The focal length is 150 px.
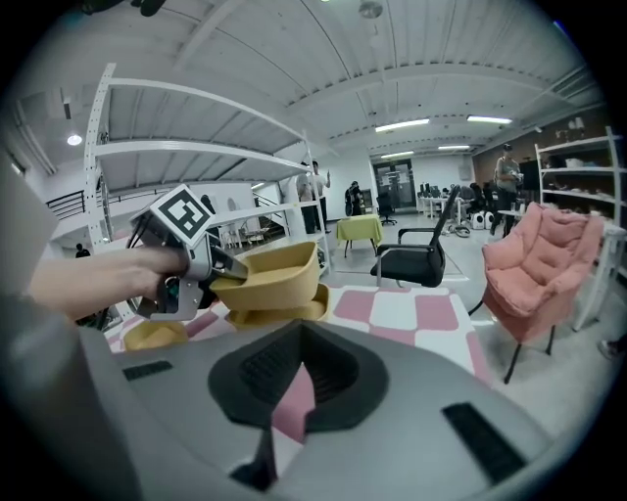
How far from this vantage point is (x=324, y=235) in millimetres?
1923

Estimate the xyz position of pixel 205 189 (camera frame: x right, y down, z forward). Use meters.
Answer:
(-3.371, -2.017, 4.199)

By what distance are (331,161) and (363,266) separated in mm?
4301

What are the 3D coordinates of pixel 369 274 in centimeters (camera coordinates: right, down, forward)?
(84.7, 33.4, 186.3)

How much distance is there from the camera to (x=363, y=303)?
251 mm

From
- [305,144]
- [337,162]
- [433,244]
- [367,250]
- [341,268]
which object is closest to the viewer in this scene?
[433,244]

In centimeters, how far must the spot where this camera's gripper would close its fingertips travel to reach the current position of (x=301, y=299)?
5.8

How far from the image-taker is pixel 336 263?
7.863 ft

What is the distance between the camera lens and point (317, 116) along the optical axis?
2.541m

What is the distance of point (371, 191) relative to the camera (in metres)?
4.628

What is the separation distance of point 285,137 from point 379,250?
5.319 ft

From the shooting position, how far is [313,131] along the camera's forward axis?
3.027 metres

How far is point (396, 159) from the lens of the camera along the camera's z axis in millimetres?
4598

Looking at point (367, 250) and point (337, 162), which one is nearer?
point (367, 250)

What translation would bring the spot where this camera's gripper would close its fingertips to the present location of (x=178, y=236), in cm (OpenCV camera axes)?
(-13.3, -6.7, 2.6)

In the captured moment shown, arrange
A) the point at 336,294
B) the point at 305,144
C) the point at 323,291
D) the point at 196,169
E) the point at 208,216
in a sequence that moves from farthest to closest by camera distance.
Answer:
the point at 305,144 → the point at 196,169 → the point at 336,294 → the point at 323,291 → the point at 208,216

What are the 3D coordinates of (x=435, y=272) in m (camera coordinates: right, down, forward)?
(0.787, 0.141, 0.727)

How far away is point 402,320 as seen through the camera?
0.189 m

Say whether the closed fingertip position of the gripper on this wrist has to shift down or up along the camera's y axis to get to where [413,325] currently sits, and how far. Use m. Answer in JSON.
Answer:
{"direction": "down", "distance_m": 0.058}

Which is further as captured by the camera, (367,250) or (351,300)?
(367,250)

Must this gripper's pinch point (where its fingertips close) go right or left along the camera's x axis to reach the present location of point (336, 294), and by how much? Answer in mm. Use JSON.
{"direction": "right", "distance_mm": 71}

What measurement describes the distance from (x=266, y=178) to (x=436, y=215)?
5.526 m

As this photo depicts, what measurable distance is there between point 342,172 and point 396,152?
2.176 m

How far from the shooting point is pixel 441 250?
950mm

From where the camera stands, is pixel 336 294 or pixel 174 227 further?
pixel 336 294

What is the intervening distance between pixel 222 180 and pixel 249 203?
2.600 meters

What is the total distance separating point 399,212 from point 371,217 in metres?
4.041
